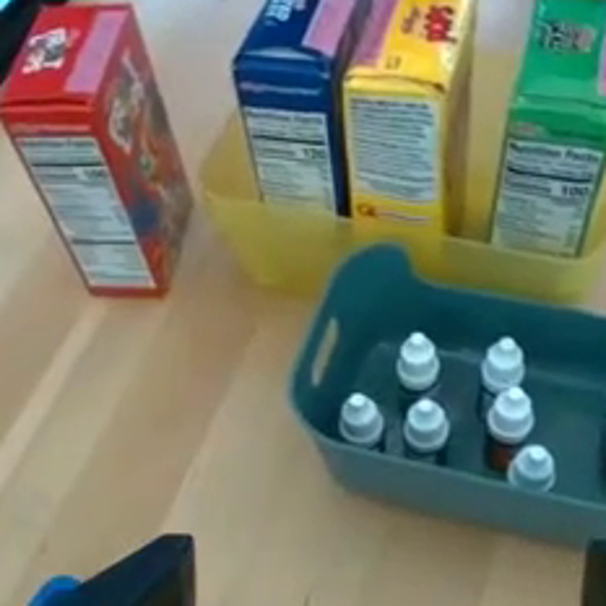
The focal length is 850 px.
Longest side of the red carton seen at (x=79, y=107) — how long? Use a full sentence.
End to end, the red carton seen at (x=79, y=107) spans about 0.136 metres.
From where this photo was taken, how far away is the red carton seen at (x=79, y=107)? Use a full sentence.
Looking through the camera, the red carton seen at (x=79, y=107) is about 0.338 metres away.
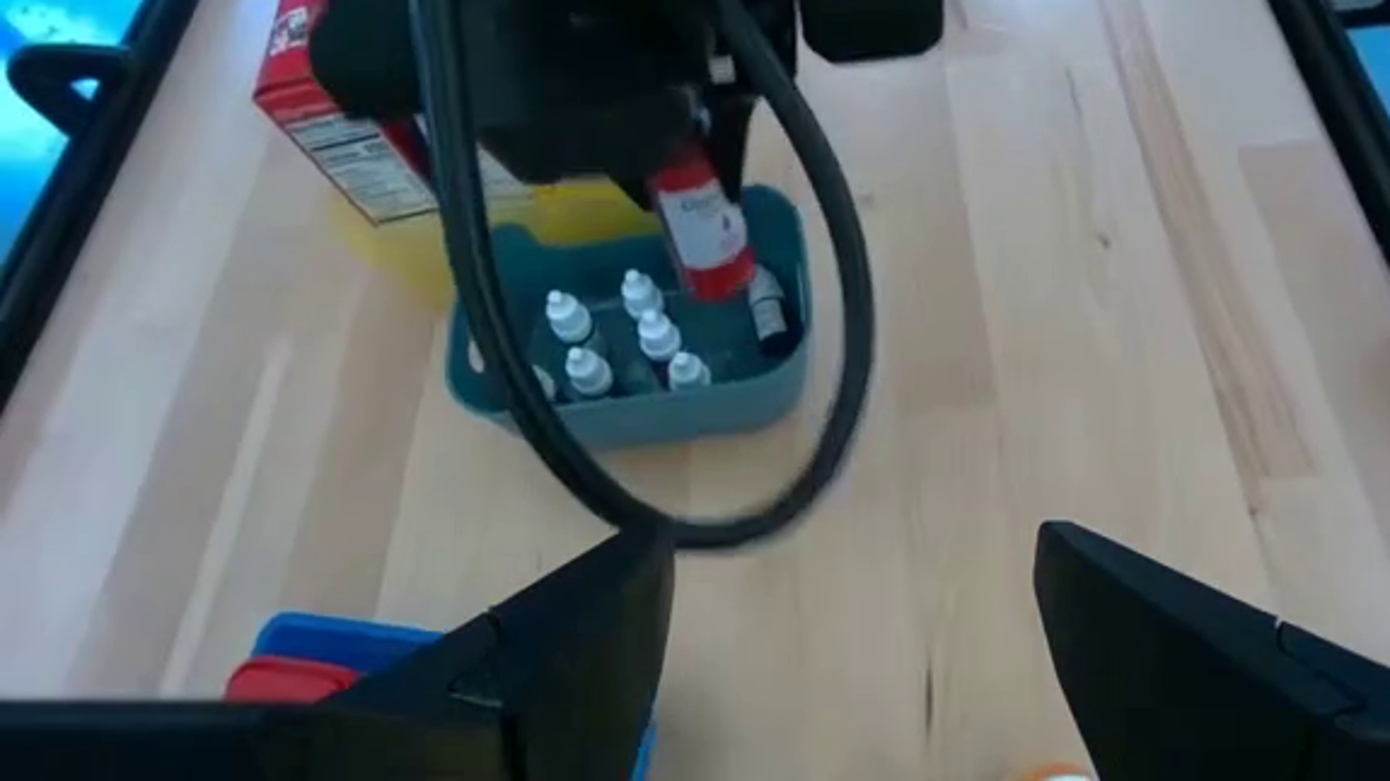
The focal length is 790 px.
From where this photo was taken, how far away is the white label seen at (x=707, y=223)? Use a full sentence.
Looking through the camera, the white label seen at (x=707, y=223) is about 0.299 metres away.
